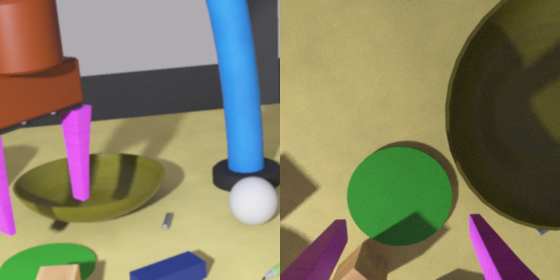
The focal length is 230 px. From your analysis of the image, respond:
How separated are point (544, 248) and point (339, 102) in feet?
0.795

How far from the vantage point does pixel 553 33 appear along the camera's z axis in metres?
0.184

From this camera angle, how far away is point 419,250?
0.222m

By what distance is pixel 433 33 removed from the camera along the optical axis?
190 millimetres

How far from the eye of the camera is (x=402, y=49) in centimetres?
19.1

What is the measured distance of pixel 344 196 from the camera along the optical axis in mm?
210

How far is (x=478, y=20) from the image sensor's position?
7.48 inches

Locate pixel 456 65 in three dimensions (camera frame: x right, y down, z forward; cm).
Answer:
(2.5, -5.1, 15.6)

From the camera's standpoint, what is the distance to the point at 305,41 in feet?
0.615

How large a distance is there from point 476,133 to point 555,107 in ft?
0.247

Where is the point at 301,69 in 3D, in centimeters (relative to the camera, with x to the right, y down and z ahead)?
(-10.1, -6.0, 19.1)

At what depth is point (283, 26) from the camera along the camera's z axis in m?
0.185

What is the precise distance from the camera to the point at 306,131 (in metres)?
0.199

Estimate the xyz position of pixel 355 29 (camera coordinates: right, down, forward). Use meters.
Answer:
(-0.054, -0.092, 0.187)

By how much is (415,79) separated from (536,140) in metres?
0.122

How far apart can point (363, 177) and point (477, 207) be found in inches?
4.43
